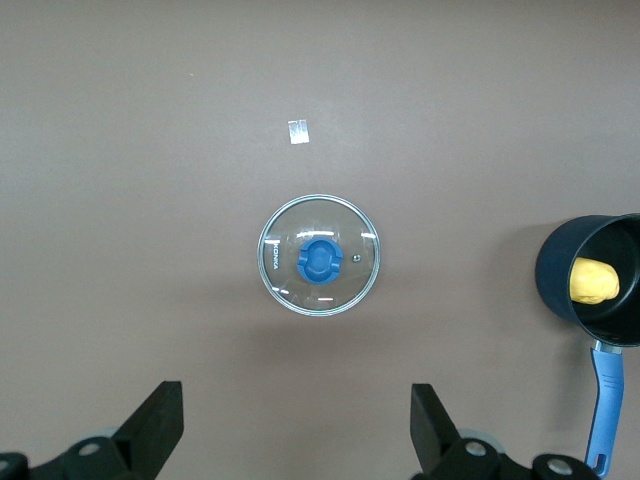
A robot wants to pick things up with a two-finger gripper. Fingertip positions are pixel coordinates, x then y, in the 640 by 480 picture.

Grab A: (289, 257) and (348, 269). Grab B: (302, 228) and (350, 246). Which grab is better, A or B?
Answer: A

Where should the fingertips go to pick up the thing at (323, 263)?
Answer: [[290, 263], [350, 256]]

